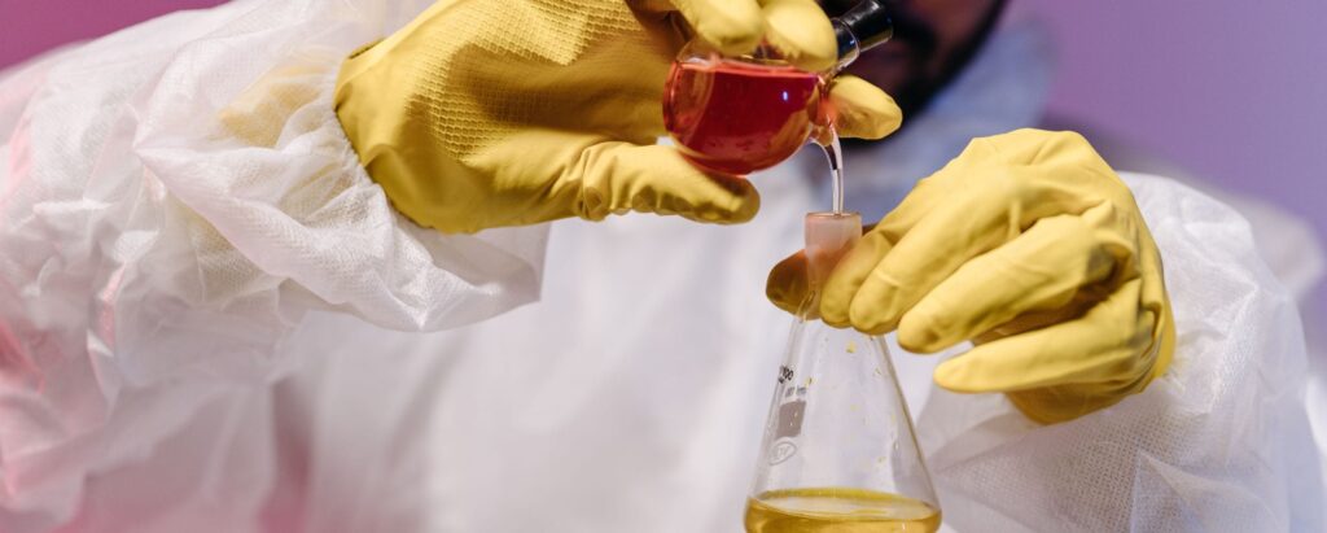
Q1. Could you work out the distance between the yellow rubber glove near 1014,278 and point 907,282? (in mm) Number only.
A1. 40

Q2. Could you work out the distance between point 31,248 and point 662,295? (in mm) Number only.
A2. 330

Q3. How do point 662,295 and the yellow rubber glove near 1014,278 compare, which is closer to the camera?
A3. yellow rubber glove near 1014,278

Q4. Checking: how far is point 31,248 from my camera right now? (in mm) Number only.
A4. 831

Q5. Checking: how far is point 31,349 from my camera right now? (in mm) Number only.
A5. 848

